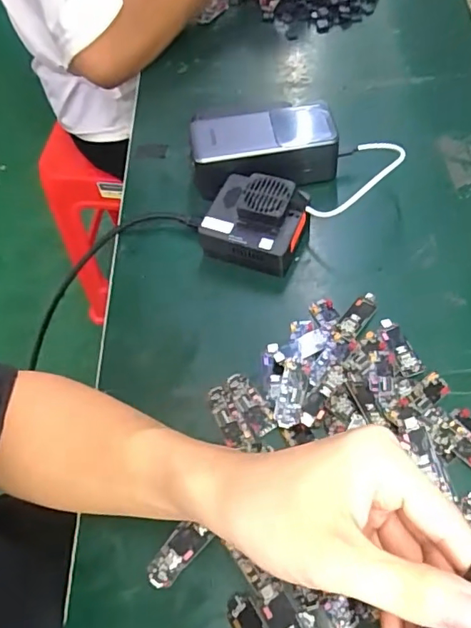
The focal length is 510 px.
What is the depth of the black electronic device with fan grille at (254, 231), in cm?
43.7
